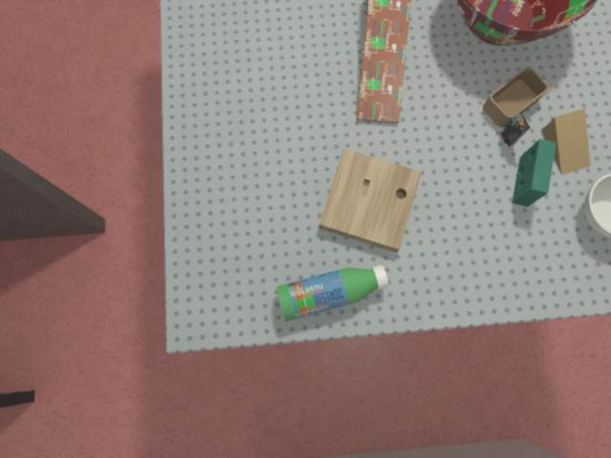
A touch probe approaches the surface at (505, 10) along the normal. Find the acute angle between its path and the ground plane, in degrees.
90 degrees
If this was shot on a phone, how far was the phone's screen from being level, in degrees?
14 degrees
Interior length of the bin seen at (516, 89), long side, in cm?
7.5 cm
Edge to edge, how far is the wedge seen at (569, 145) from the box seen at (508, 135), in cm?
4.7 cm
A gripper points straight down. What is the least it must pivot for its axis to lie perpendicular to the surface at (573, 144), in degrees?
30 degrees
